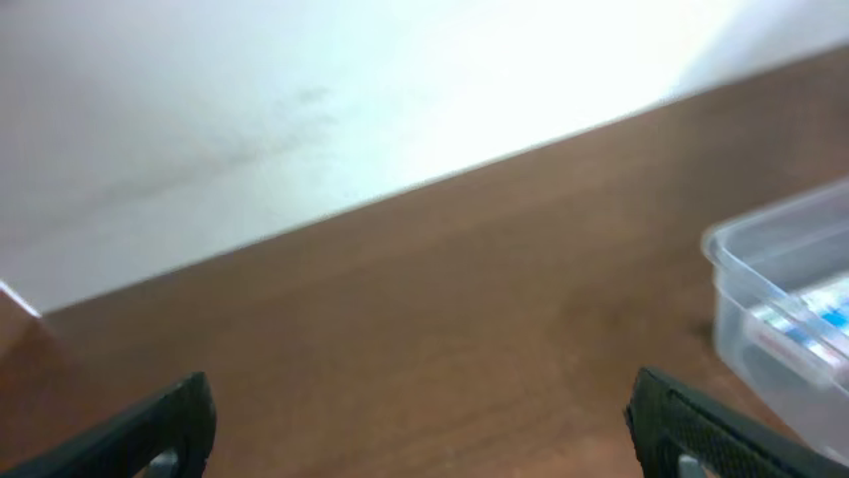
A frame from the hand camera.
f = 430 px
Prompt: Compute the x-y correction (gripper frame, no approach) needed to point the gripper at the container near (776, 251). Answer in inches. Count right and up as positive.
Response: (8.9, -2.1)

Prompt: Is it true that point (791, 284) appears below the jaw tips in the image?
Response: no

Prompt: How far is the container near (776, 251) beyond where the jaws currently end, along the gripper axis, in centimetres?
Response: 17.1

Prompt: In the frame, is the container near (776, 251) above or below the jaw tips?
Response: above

